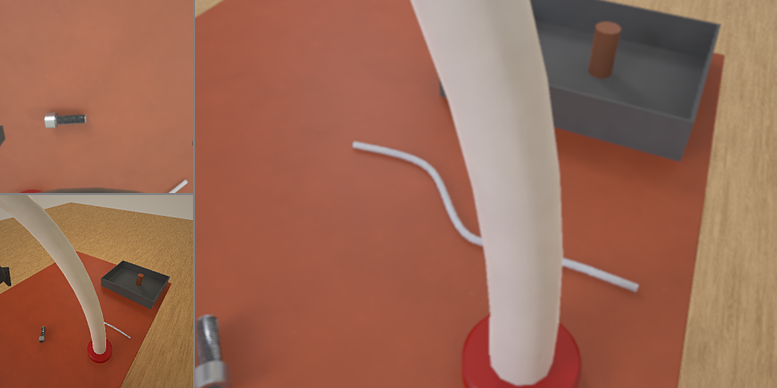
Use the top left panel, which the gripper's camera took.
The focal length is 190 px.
Fingertips: closer than 30 centimeters to the bolt? Write 1 for yes and 0 for no.

1

